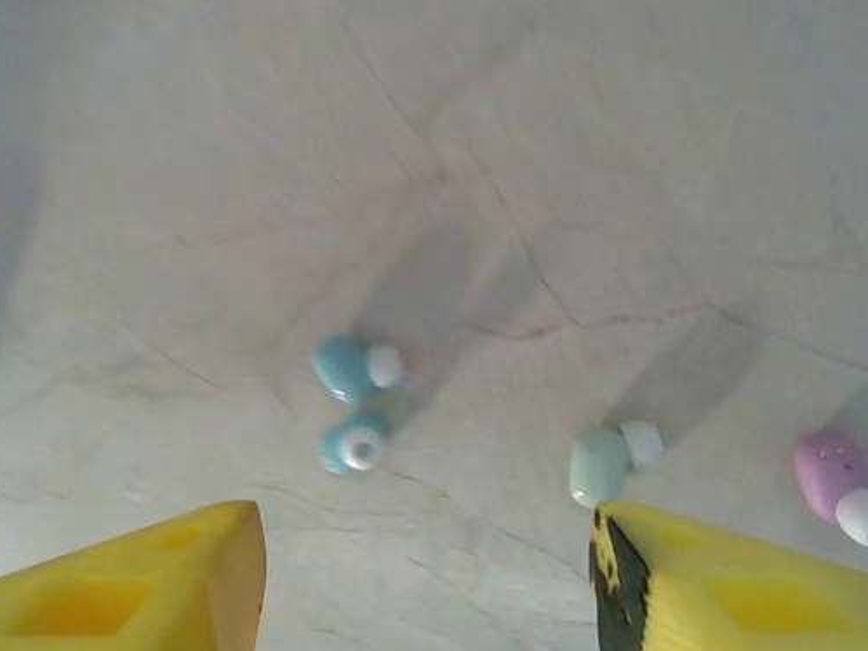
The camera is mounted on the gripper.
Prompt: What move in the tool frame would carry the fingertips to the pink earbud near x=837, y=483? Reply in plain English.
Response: It's 3.8 inches right, 1.6 inches down and 2.1 inches forward in the gripper's frame.

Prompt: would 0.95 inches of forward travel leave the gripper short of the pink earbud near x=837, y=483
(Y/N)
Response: Y

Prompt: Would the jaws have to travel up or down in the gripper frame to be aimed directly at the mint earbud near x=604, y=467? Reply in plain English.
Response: For pointing at the mint earbud near x=604, y=467, the required vertical shift in gripper coordinates is down.

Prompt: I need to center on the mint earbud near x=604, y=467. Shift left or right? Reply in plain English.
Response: Right!

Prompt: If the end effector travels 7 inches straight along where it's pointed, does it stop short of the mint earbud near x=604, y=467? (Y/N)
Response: N

